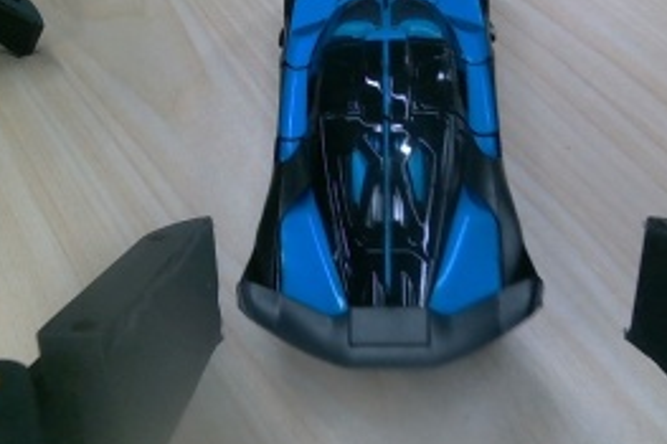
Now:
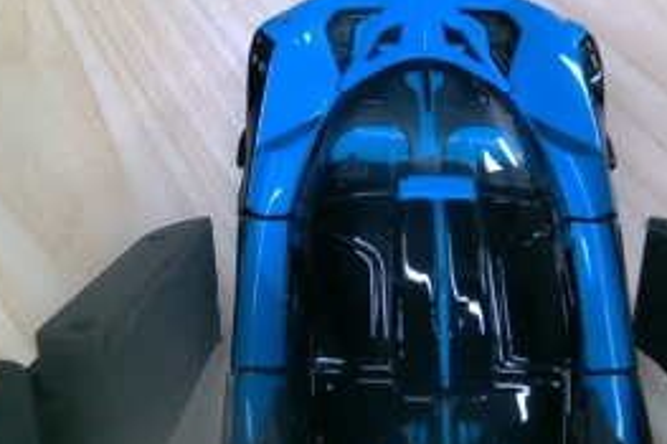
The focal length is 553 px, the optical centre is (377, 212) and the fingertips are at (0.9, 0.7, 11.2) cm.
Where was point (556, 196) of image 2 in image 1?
[456, 49]
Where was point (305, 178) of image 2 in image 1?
[317, 48]
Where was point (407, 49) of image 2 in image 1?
out of view
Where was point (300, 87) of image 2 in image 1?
[314, 6]
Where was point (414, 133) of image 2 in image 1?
[379, 23]
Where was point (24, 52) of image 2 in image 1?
[141, 10]
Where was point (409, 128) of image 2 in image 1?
[376, 21]
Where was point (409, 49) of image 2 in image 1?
out of view
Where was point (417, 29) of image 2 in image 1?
out of view
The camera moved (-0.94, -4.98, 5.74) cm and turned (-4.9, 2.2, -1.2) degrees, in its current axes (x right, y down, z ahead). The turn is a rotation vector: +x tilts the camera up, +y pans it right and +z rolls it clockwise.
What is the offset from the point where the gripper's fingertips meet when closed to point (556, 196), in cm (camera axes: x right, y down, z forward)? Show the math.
Same point in image 1: (456, 49)
Lens distortion: small
Corrected for the turn = (456, 49) rotated by (4.9, -2.2, 1.2) degrees = (440, -1)
Shift in y = -1 - 196 = -197 px
Pixels from centre = -1 - 212 = -213 px
Depth = (focal length × move down - pixels from centre × move ahead) / shift = (553 × (-4.98) - (-213) × 5.74) / (-197) = (-2753.94 - (-1222.62)) / (-197) = -1531.32 / (-197) = 7.8 cm
Right of the camera = (x - centre x) × depth / focal length = (556 - 377) × 7.8 / 553 = 2.5 cm
Down from the camera = (y - centre y) × depth / focal length = (196 - 212) × 7.8 / 553 = -0.2 cm
Offset = (right, down, depth) - fingertips = (2.5, -0.2, 7.8) - (0.9, 0.7, 11.2) = (1.6, -0.9, -3.4) cm
Between the fingers? no
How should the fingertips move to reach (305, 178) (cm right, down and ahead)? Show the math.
Same point in image 1: (317, 48)
Lens distortion: small
Corrected for the turn = (317, 48) rotated by (4.9, -2.2, 1.2) degrees = (297, -7)
Shift in y = -7 - 178 = -185 px
Pixels from centre = -7 - 212 = -219 px
Depth = (focal length × move down - pixels from centre × move ahead) / shift = (553 × (-4.98) - (-219) × 5.74) / (-185) = (-2753.94 - (-1257.06)) / (-185) = -1496.88 / (-185) = 8.1 cm
Right of the camera = (x - centre x) × depth / focal length = (305 - 377) × 8.1 / 553 = -1.1 cm
Down from the camera = (y - centre y) × depth / focal length = (178 - 212) × 8.1 / 553 = -0.5 cm
Offset = (right, down, depth) - fingertips = (-1.1, -0.5, 8.1) - (0.9, 0.7, 11.2) = (-2.0, -1.2, -3.1) cm
Between the fingers? no
